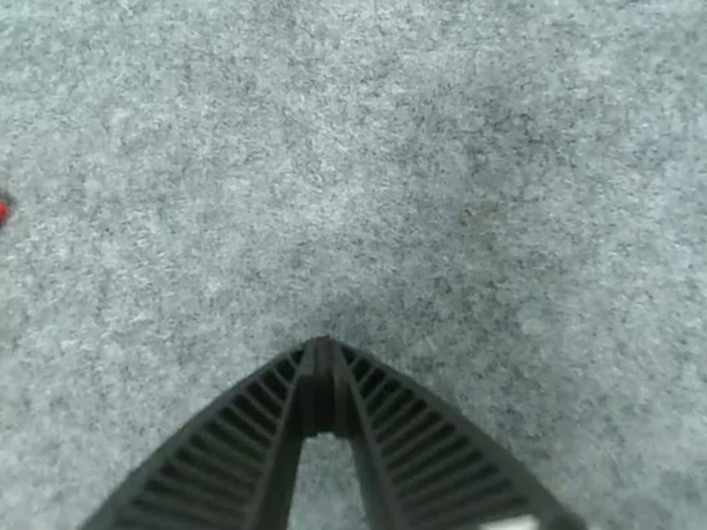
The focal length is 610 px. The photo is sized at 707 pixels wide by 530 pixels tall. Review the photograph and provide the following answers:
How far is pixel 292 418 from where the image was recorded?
0.11m

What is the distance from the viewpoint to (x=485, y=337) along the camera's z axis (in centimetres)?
16.1

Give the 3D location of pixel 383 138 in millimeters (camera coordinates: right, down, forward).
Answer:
(9, -37, 176)

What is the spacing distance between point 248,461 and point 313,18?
5.58 inches

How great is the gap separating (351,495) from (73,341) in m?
0.08

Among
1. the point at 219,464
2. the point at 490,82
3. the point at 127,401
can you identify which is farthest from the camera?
the point at 490,82

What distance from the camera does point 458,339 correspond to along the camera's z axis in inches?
6.33

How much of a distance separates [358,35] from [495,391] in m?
0.11

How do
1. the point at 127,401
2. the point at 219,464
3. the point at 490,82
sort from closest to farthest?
1. the point at 219,464
2. the point at 127,401
3. the point at 490,82

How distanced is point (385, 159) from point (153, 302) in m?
0.07

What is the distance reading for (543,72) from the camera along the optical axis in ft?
0.59

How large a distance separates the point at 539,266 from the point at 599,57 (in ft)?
0.23

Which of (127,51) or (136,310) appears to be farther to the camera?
(127,51)

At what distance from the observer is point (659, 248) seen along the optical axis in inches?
6.55

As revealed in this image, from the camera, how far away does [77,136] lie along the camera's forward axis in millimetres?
177

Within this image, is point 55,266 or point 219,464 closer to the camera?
point 219,464

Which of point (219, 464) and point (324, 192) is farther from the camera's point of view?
point (324, 192)

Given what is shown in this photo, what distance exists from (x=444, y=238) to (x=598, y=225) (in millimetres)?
43

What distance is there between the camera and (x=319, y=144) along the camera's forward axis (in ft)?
0.58

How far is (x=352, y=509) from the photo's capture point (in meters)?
0.15

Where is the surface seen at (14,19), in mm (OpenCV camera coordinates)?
(-104, -76, 189)

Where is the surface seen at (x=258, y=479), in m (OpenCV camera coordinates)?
(-0.014, 0.032, 0.092)

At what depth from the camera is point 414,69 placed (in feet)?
0.60
